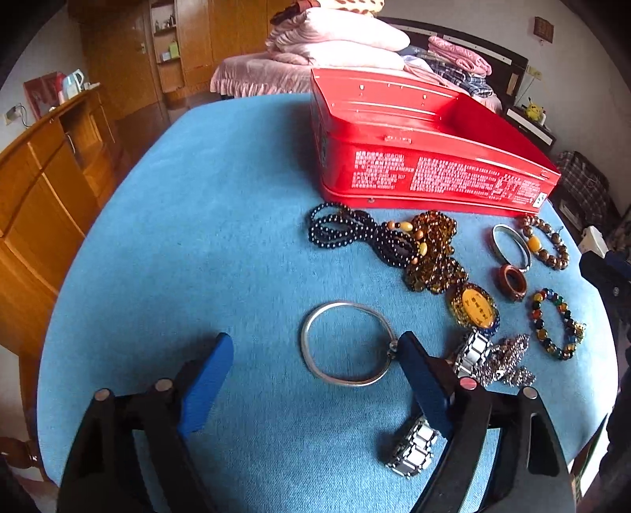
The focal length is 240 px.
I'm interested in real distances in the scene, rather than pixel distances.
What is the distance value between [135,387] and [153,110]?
11.516 feet

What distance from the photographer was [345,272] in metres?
0.142

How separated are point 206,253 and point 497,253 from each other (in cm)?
21.4

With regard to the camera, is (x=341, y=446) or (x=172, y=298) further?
(x=172, y=298)

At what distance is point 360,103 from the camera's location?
0.949 ft

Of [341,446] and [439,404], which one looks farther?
[341,446]

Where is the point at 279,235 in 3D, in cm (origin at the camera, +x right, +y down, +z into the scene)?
(-2.3, -2.2, 15.7)

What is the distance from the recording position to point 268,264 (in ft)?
0.472

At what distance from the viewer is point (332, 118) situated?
12.5cm

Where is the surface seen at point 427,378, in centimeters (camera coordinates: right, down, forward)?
(4.2, 4.1, 7.7)

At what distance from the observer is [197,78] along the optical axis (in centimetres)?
204.7

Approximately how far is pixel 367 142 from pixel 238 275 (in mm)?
111

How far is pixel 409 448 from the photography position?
0.266ft

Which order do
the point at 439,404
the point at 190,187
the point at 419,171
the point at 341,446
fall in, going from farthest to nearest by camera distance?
the point at 190,187, the point at 419,171, the point at 341,446, the point at 439,404

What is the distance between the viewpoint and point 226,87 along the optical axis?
139.6 centimetres

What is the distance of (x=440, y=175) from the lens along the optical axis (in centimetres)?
14.8

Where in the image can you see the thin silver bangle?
(347, 343)

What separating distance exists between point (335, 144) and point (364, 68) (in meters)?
1.174
